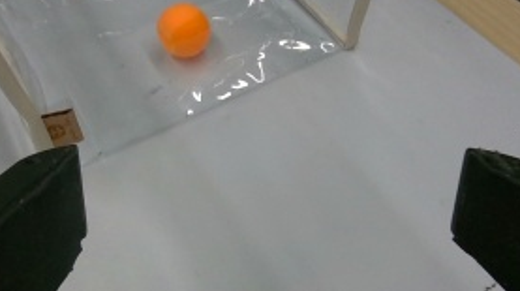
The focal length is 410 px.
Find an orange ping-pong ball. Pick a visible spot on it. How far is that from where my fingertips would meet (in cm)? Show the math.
Where the fingertips would meet: at (266, 162), depth ≈ 11.2 cm
Orange ping-pong ball: at (183, 23), depth ≈ 29.7 cm
Forward = object depth − fingertip depth = 29.7 − 11.2 = 18.5 cm
Right of the fingertips ≈ -4.6 cm
Down from the fingertips ≈ -9.0 cm
Total distance = √(forward² + right² + down²) = √(18.5² + (-4.6)² + (-9.0)²) = 21.1 cm
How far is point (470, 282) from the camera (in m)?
0.232
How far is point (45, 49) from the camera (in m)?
0.325
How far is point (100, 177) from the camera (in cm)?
26.5
